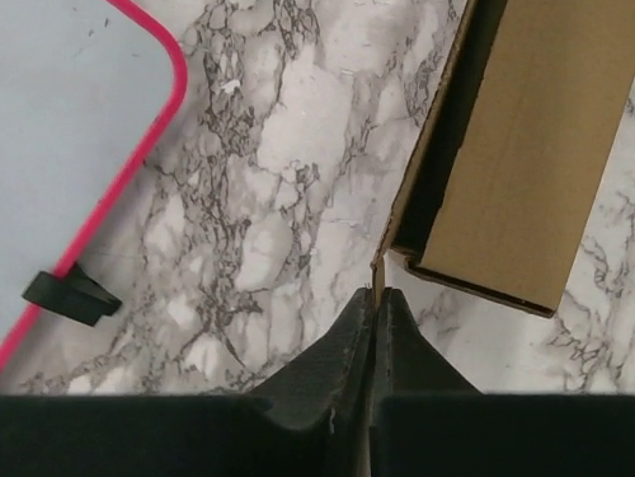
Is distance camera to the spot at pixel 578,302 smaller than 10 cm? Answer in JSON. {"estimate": false}
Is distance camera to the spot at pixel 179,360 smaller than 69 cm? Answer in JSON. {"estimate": true}
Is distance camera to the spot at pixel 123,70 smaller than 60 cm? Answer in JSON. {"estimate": true}
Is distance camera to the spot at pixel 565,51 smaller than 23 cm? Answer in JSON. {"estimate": true}
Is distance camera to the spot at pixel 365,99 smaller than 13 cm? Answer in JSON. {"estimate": false}
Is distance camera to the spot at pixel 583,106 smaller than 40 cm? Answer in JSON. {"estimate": true}
